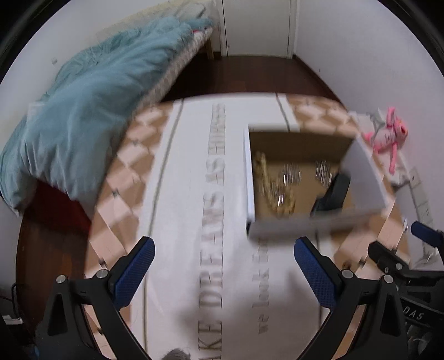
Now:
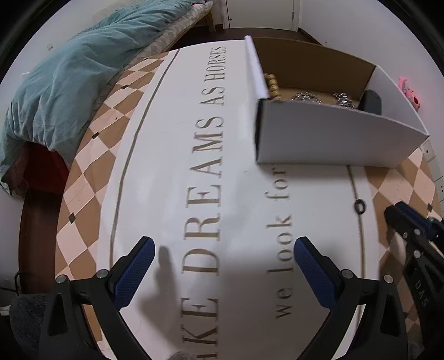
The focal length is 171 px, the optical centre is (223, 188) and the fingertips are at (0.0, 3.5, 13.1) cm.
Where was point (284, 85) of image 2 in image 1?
[273, 158]
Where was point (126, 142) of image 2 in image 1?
[146, 208]
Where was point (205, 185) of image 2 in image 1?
[212, 251]
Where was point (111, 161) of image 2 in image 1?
[136, 222]
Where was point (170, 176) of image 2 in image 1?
[187, 242]
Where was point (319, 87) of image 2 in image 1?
[302, 159]
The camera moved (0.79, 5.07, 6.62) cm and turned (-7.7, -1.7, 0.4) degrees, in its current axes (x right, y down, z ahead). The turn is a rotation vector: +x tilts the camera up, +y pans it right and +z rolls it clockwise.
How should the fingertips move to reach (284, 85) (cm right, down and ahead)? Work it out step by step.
In image 1: (273, 158)
Lens distortion: too large to triangulate
Depth ≈ 17.1 cm
Right of the camera ≈ 7.6 cm
Down from the camera ≈ -12.7 cm
Offset = (right, down, depth) - fingertips = (7.6, -12.7, 17.1) - (0.0, 3.5, 13.1) = (7.6, -16.2, 4.0) cm
Would the fingertips close on that exact spot? no
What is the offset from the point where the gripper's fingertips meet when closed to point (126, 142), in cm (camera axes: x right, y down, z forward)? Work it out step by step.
In image 1: (146, 208)
Lens distortion: too large to triangulate
Depth ≈ 16.9 cm
Right of the camera ≈ -11.2 cm
Down from the camera ≈ -5.3 cm
Offset = (right, down, depth) - fingertips = (-11.2, -5.3, 16.9) - (0.0, 3.5, 13.1) = (-11.2, -8.8, 3.8) cm
Would the fingertips close on that exact spot? no
